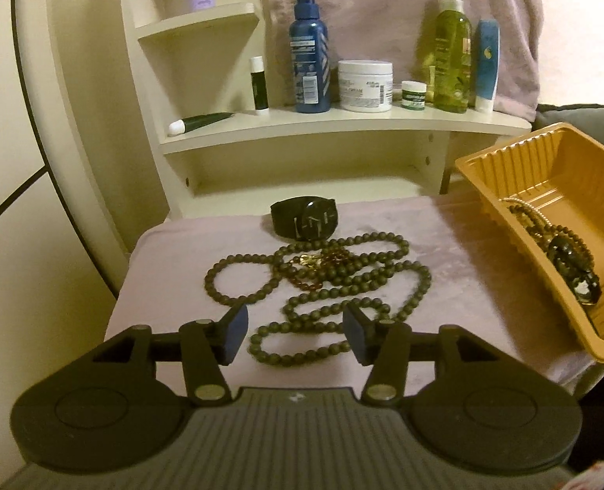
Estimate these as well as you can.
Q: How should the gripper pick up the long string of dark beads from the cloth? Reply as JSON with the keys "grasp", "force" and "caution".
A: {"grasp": "pinch a few beads together on one strand", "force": "gentle", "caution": "lift slowly so the loops do not snag or drag other items"}
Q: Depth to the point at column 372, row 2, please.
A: 245mm
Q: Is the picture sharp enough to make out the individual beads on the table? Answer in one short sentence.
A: Yes, the individual beads can be made out, though the image is a little soft and grainy.
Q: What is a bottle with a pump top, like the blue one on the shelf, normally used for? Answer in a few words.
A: Dispensing liquid or lotion
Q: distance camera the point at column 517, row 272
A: 219mm
